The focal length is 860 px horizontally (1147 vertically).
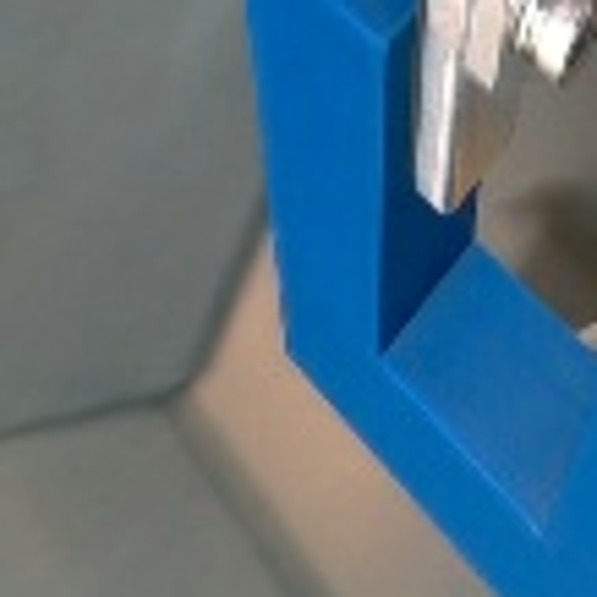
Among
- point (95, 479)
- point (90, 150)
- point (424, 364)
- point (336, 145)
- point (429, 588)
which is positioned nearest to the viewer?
point (336, 145)

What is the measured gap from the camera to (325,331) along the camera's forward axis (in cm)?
18.2

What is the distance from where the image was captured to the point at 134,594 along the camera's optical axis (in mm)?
530

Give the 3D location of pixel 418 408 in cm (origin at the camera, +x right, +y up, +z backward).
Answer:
(2.4, -1.6, -16.9)

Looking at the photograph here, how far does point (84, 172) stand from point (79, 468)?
0.150m

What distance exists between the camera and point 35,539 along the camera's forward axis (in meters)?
0.550

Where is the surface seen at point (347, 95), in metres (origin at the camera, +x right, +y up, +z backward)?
(0.008, 0.023, -0.131)

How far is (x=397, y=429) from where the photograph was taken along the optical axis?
181 mm

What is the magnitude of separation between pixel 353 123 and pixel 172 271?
417mm

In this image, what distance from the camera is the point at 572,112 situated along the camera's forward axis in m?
0.419

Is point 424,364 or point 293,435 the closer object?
point 424,364

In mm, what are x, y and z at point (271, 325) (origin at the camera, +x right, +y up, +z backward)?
(-17, -12, -534)

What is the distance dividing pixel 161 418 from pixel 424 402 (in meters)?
0.430

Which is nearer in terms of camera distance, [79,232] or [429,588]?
[429,588]

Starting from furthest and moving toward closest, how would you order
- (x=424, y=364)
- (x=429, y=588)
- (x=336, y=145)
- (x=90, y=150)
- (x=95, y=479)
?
(x=95, y=479) > (x=90, y=150) > (x=429, y=588) > (x=424, y=364) > (x=336, y=145)

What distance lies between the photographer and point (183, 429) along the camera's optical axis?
57.6 cm

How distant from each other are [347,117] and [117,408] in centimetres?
47.5

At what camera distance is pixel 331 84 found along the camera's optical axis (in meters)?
0.133

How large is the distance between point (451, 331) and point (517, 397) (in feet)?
0.054

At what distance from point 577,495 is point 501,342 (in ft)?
0.124

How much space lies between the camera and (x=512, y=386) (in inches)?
6.60

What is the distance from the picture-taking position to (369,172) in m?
0.137
